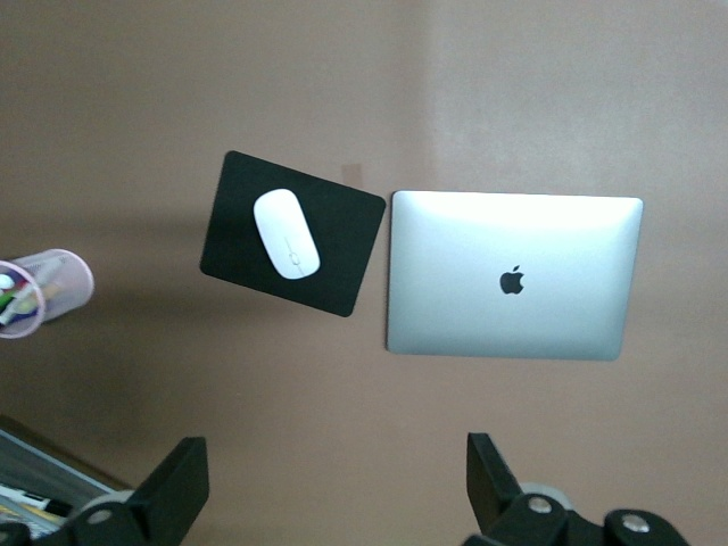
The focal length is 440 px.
Operator: Sweeping across the picture rightward, which of the laptop or the white mouse gets touched first?
a: the laptop b: the white mouse
Robot: b
Operator: If you stood facing the lens, would the laptop be on your right compared to the white mouse?
a: no b: yes
Robot: a
Operator: Should a claim that the laptop takes up less space than the white mouse be corrected?
a: no b: yes
Robot: b
Operator: Suppose the white mouse and the laptop traded containers that were each made to measure. Which would end up not fitting, the laptop or the white mouse?
a: the laptop b: the white mouse
Robot: a
